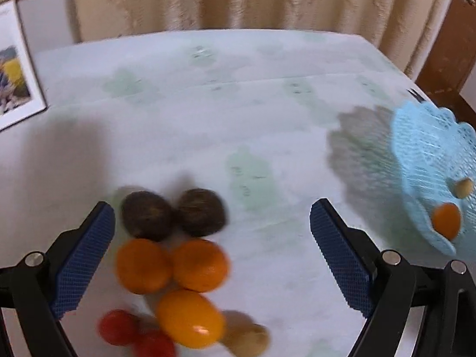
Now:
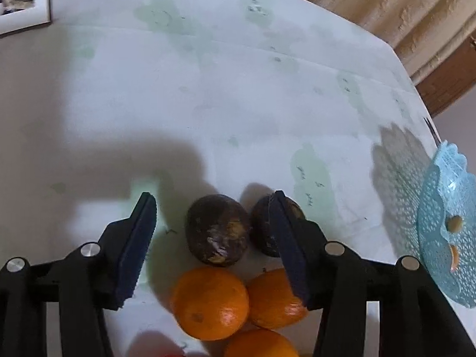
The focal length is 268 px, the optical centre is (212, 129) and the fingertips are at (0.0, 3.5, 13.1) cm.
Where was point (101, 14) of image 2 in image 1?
[77, 94]
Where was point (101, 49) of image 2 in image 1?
[78, 119]
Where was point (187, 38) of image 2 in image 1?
[139, 95]
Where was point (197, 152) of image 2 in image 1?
[141, 171]
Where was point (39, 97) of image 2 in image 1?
[41, 156]
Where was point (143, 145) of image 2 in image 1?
[104, 173]
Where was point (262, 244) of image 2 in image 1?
[184, 225]
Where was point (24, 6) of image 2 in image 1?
[26, 100]
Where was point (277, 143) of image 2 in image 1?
[211, 152]
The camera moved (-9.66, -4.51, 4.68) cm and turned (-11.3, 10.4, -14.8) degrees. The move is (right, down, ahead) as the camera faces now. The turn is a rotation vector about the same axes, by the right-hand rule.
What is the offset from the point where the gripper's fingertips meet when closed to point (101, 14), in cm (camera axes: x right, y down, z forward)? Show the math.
In image 1: (77, 94)
Lens distortion: large, but it has little effect on this depth
Without the rotation = (77, 94) rotated by (11.3, -10.4, 14.8) degrees = (22, -17)
Shift in x = 22 - 101 = -79 px
Pixels from centre = 22 - 212 = -190 px
Depth = (focal length * move right - pixels from centre * move ahead) / shift = (268 * (-9.66) - (-190) * 4.68) / (-79) = (-2588.88 - (-889.2)) / (-79) = -1699.68 / (-79) = 21.5 cm
Right of the camera: about -10.2 cm
Down from the camera: about -10.5 cm
From the fingertips = (right, down, depth) - fingertips = (-10.2, -10.5, 21.5) - (0.0, 3.5, 13.1) = (-10.2, -14.0, 8.4) cm
Would closing now pinch that exact spot? no
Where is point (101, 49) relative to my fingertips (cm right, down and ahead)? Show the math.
In image 1: (78, 119)
Lens distortion: too large to triangulate
Estimated depth: about 18.8 cm
Right of the camera: about -8.6 cm
Down from the camera: about -6.2 cm
From the fingertips = (right, down, depth) - fingertips = (-8.6, -6.2, 18.8) - (0.0, 3.5, 13.1) = (-8.6, -9.7, 5.7) cm
Would closing now pinch that exact spot? no
